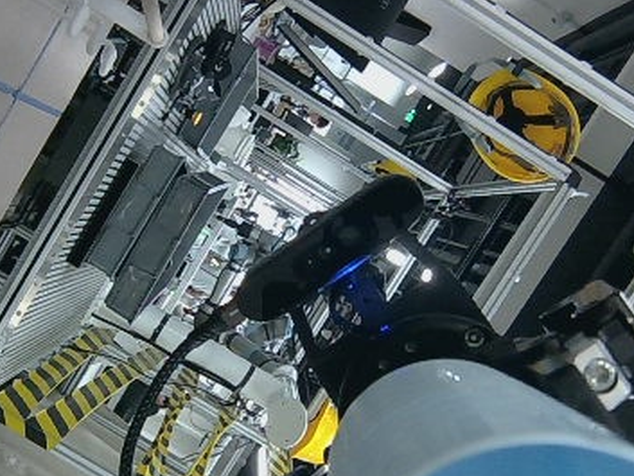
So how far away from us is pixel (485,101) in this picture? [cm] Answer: 197.9 cm.
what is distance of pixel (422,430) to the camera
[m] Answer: 0.186 m.
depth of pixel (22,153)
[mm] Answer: 1210 mm.
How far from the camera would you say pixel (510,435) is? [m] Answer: 0.167 m.
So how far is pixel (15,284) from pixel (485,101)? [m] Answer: 1.156 m.
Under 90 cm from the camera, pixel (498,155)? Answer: No.
